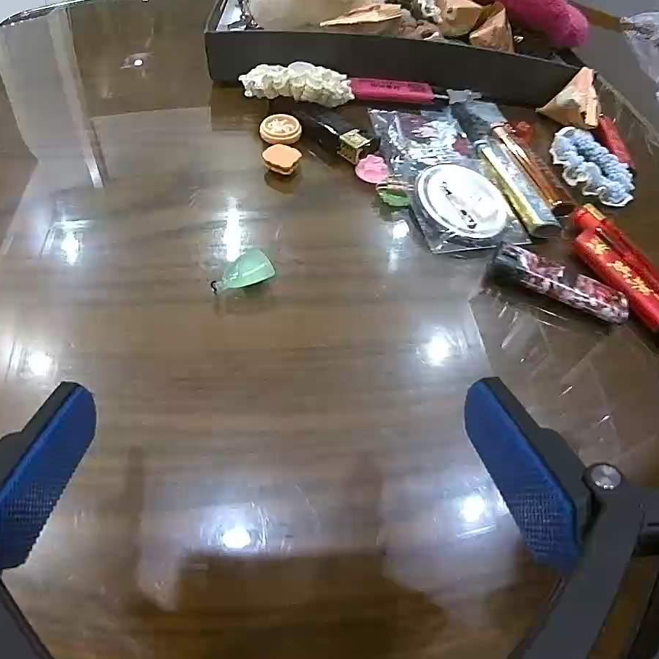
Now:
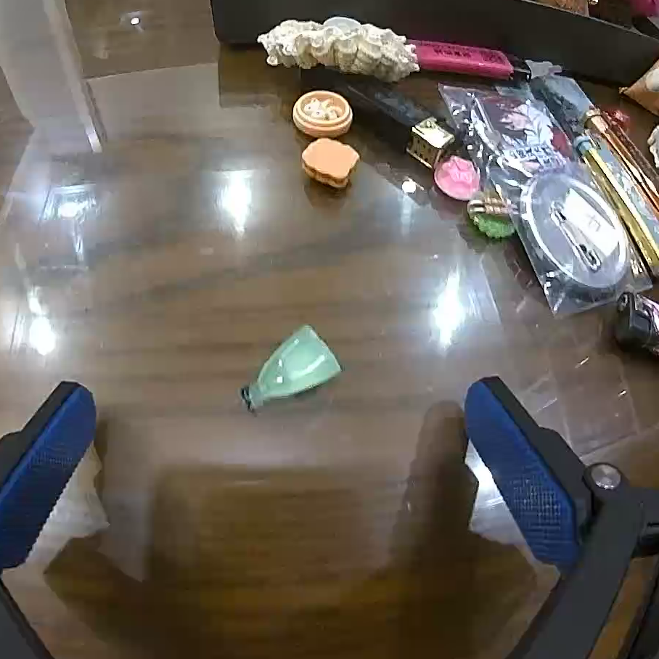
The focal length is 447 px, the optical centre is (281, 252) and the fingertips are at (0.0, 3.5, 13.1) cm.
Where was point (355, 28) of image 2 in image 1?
[305, 69]
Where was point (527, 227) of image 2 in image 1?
[417, 197]
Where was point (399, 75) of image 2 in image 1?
[337, 102]
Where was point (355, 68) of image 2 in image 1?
[304, 97]
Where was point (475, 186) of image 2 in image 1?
[383, 174]
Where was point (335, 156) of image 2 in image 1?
[285, 155]
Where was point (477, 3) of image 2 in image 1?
[407, 47]
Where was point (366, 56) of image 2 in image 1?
[310, 89]
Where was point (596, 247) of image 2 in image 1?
[475, 211]
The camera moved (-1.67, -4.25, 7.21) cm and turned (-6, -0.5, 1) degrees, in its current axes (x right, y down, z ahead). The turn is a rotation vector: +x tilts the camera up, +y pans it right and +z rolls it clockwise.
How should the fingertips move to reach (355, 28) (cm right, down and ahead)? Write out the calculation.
Same point in image 1: (305, 69)
Lens distortion: too large to triangulate
Estimated depth ≈ 19.8 cm
Right of the camera ≈ 3.7 cm
Down from the camera ≈ -11.0 cm
Offset = (right, down, depth) - fingertips = (3.7, -11.0, 19.8) - (0.0, 3.5, 13.1) = (3.7, -14.5, 6.7) cm
Between the fingers? no
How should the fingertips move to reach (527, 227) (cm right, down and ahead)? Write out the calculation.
Same point in image 1: (417, 197)
Lens distortion: too large to triangulate
Estimated depth ≈ 14.1 cm
Right of the camera ≈ 8.7 cm
Down from the camera ≈ -0.9 cm
Offset = (right, down, depth) - fingertips = (8.7, -0.9, 14.1) - (0.0, 3.5, 13.1) = (8.7, -4.4, 1.0) cm
Between the fingers? no
